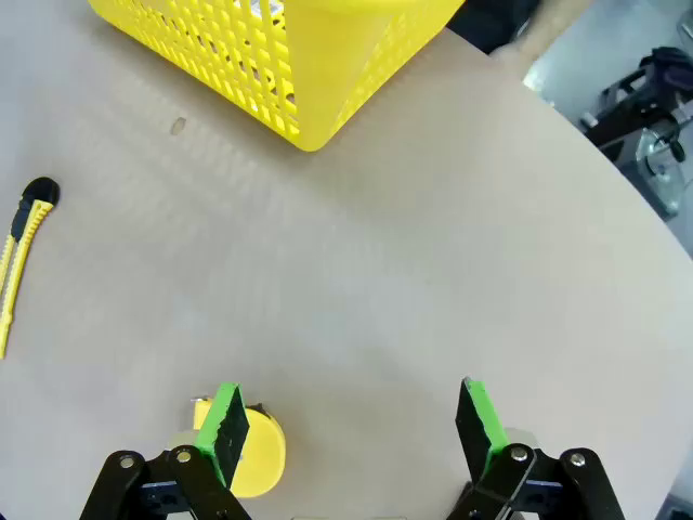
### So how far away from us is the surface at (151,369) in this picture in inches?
The depth is 9.1 in.

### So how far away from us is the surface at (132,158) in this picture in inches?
The depth is 10.1 in.

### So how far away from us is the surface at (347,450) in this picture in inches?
The depth is 9.4 in.

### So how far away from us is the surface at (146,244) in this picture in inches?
The depth is 9.7 in.

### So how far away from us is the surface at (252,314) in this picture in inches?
The depth is 9.8 in.

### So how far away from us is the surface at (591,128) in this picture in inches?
The depth is 56.7 in.

